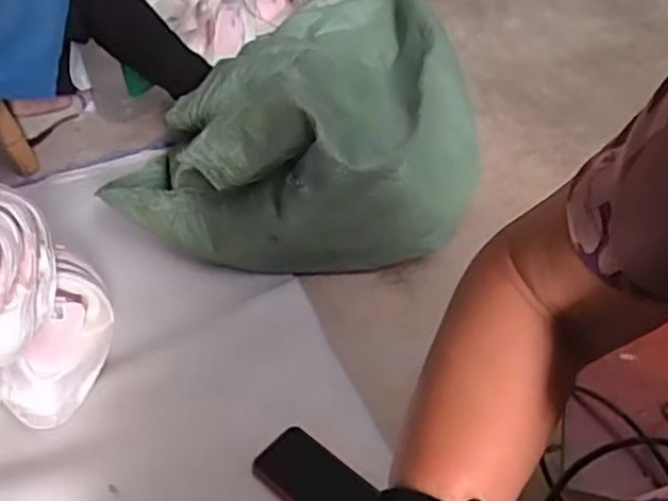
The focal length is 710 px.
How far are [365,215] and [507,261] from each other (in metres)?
0.71

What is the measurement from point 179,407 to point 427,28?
0.85 m

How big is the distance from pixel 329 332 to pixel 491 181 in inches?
15.57

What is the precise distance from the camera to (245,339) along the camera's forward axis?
1071 millimetres

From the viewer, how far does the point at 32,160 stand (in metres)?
1.53

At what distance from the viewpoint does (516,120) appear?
1449 millimetres

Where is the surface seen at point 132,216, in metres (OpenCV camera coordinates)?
(-0.351, -0.059, 1.230)

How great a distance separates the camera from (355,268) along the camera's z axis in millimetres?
1172

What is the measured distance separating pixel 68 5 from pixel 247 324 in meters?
0.77

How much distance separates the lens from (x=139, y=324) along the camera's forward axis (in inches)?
43.30

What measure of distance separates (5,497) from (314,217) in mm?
558

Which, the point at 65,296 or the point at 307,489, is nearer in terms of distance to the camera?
the point at 307,489

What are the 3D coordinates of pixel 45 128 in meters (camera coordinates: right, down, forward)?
(-0.683, -0.289, 1.660)

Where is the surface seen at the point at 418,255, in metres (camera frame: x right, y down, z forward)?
(0.135, 0.009, 1.150)

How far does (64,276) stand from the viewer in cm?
107.8

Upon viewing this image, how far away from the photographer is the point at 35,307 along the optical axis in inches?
35.61

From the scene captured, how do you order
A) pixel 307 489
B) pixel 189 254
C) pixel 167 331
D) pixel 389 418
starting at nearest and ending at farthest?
pixel 307 489
pixel 389 418
pixel 167 331
pixel 189 254

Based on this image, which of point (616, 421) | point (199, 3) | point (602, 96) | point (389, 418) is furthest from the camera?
point (199, 3)

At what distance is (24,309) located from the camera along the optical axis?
0.92 meters

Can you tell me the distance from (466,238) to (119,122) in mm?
949

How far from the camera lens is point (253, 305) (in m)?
1.11

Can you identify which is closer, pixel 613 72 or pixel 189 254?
pixel 189 254

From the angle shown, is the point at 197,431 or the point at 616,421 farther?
the point at 197,431
